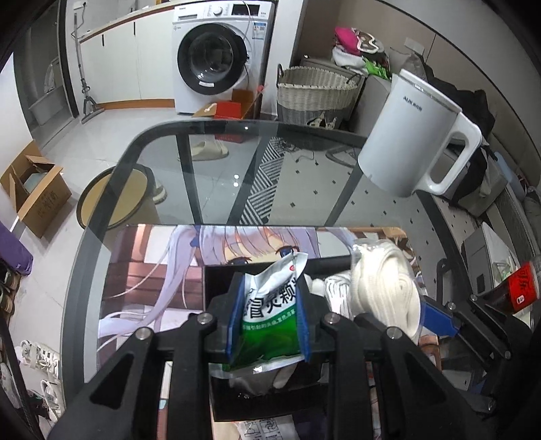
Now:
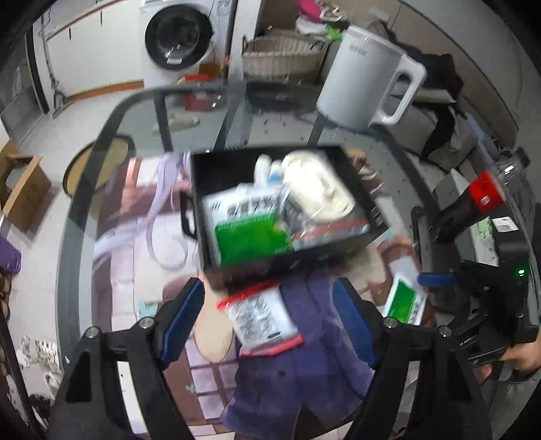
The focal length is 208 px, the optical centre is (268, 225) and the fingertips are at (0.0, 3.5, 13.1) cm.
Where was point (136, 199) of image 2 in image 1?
[144, 278]
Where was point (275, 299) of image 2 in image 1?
[287, 426]
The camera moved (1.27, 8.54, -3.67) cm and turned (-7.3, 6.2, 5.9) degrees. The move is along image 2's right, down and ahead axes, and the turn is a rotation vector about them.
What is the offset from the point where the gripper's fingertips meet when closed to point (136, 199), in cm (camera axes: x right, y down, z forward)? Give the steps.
In image 1: (144, 278)
Lens distortion: too large to triangulate
Depth by eye ≈ 22.5 cm
Right of the camera ≈ -16.9 cm
Down from the camera ≈ -3.2 cm
From the fingertips = (right, down, depth) − fingertips = (-16.9, -3.2, 22.5) − (0.0, 3.5, 13.1) = (-16.9, -6.7, 9.4) cm
Between the fingers? no
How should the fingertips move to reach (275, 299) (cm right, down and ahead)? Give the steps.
In image 1: (287, 426)
Lens distortion: too large to triangulate
Depth by eye ≈ 17.9 cm
Right of the camera ≈ 0.6 cm
Down from the camera ≈ 6.6 cm
From the fingertips = (right, down, depth) − fingertips = (0.6, 6.6, 17.9) − (0.0, 3.5, 13.1) = (0.6, 3.1, 4.8) cm
Between the fingers? no
